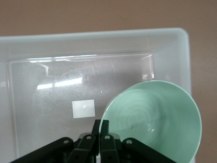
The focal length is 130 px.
- What would you say the width of the white sticker at (83, 108) is?
1: 0.9 in
2: 3.6 in
3: 1.8 in
- 3
- Which of these is closer to the viewer: the white sticker at (83, 108) or the bowl at (157, 123)?
1: the white sticker
2: the bowl
- 2
- Roughly how far is the white sticker at (83, 108) from the bowl at (157, 123) in the actual scene?
1: 9.3 in
2: 6.0 in
- 2
